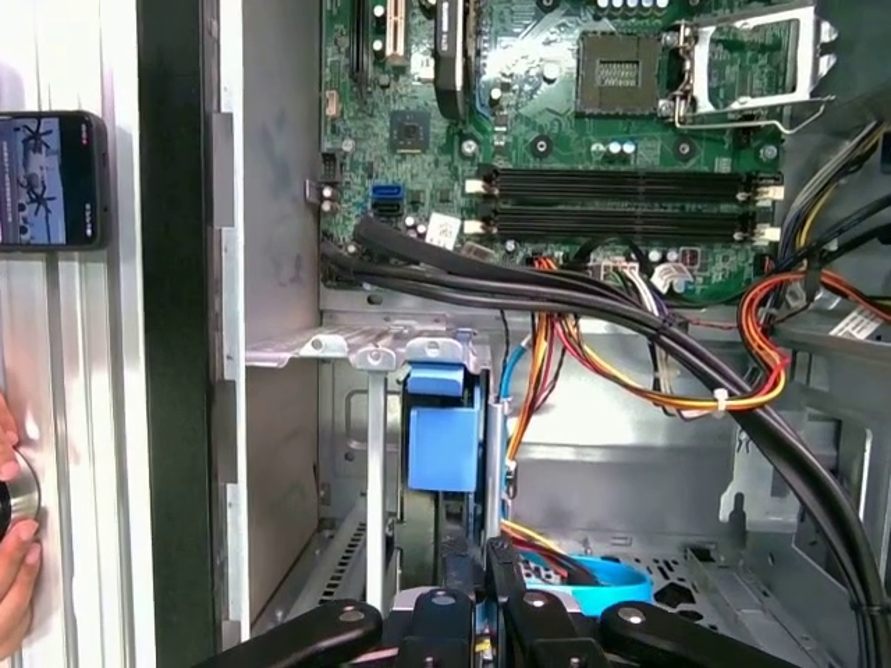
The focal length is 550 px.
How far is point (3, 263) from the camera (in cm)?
34.3
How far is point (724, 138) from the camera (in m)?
0.29
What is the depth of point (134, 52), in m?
0.15
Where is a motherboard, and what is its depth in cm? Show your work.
Location: (508, 131)
Edges: (323, 126), (780, 153)
Span in pixels = √((780 − 323)² + (153 − 126)²) = 458 px
Real span ≈ 24.6 cm
Distance from the camera = focal length × real span ÷ span in pixels = 550 × 24.6 ÷ 458 = 29.5 cm
